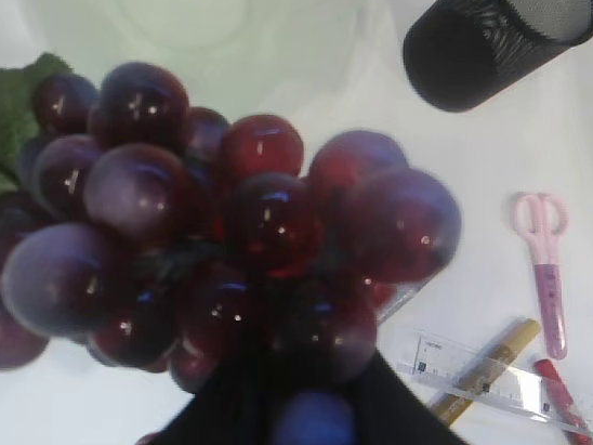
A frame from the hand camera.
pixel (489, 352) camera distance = 14.8 in
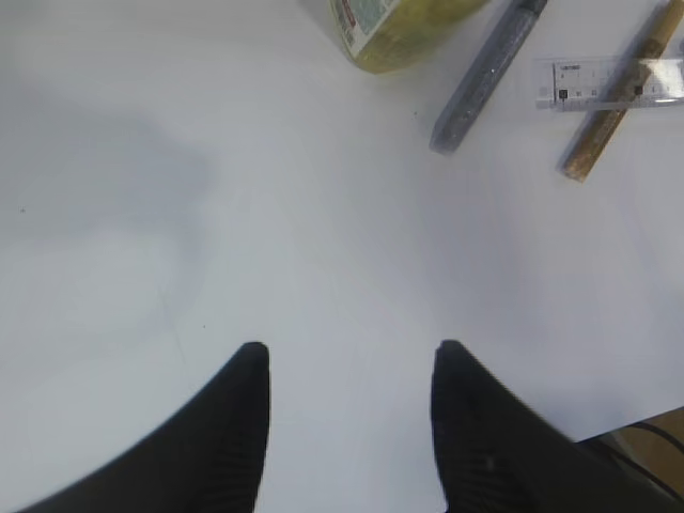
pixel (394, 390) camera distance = 12.6 in
